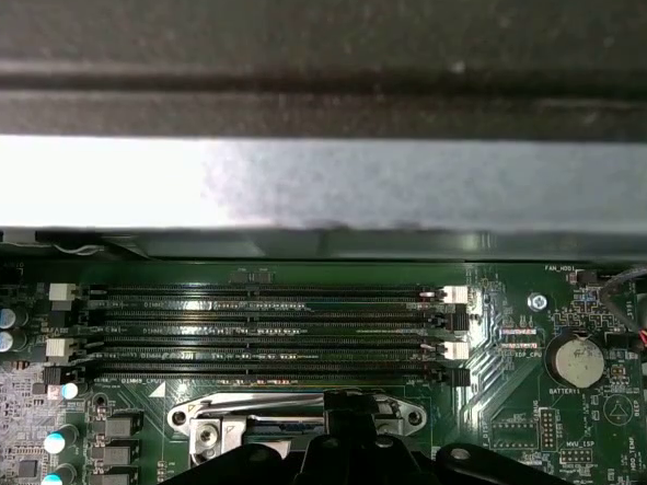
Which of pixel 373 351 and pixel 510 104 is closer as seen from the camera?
pixel 510 104

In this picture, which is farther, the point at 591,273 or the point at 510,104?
the point at 591,273

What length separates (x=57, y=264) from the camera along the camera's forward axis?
177 mm

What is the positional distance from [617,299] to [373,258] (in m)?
0.105

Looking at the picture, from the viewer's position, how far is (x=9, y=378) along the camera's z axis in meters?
0.171

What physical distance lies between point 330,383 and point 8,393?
0.129 metres

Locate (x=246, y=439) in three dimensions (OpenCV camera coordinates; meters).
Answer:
(-0.030, 0.076, 0.166)

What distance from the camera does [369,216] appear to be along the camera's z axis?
31 millimetres

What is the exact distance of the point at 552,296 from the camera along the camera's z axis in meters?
0.181

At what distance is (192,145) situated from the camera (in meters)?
0.031

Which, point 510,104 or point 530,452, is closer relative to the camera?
point 510,104

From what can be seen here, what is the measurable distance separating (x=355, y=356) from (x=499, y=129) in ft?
0.499

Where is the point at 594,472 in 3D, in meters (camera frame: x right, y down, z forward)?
(0.110, 0.093, 0.173)

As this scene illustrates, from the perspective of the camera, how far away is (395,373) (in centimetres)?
17.4

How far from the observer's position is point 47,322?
15.8 centimetres

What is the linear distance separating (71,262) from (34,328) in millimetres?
30

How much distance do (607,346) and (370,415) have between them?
115 mm

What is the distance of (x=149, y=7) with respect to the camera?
31 millimetres

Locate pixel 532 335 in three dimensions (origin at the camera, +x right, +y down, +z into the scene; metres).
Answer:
(0.087, 0.039, 0.179)

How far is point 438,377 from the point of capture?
16.7 cm

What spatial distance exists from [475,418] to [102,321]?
0.508ft
